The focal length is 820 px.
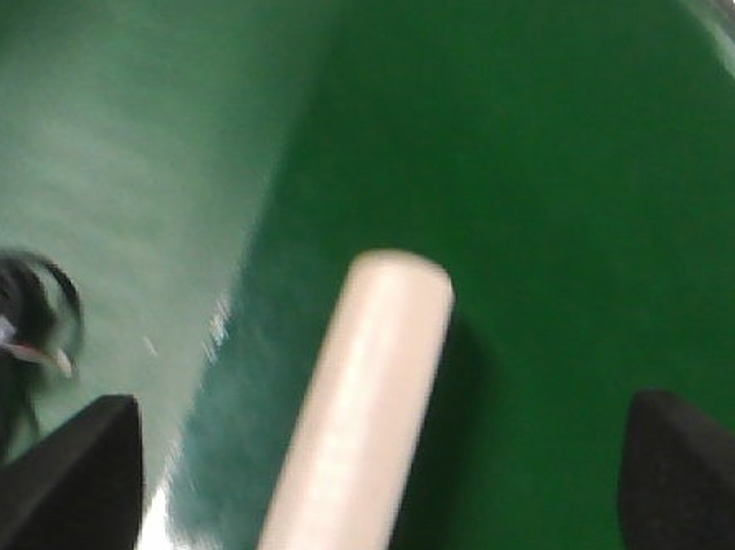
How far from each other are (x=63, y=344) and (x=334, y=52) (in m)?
0.189

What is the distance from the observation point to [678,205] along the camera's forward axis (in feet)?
1.199

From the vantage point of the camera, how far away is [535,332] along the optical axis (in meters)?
0.343

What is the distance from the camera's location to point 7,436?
0.333 meters

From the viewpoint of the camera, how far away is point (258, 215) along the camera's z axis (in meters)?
0.371

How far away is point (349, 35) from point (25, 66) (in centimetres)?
16.1

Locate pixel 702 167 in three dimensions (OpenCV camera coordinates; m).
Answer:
(0.154, -0.049, 0.373)

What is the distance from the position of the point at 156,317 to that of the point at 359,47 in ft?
0.553

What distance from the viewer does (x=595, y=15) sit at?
0.413 meters

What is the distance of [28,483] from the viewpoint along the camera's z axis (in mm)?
91

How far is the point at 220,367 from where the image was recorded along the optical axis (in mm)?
342

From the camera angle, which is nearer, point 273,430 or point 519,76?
point 273,430

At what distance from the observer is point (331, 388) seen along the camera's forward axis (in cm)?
27.9

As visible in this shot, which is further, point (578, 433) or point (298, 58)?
point (298, 58)

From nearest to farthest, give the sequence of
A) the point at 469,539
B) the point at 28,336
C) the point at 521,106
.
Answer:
the point at 469,539 → the point at 28,336 → the point at 521,106

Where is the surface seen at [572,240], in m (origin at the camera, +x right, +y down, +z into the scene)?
(0.091, -0.015, 0.360)

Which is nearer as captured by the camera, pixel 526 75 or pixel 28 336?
pixel 28 336

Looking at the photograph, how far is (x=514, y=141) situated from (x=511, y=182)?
0.075ft

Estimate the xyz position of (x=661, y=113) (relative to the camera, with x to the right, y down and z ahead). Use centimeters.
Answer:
(14.0, -7.7, 38.7)

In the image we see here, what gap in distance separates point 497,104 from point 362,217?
0.089 meters

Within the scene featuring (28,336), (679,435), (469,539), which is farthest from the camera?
(28,336)

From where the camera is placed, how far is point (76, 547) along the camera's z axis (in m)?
0.092

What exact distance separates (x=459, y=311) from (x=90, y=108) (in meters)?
0.203
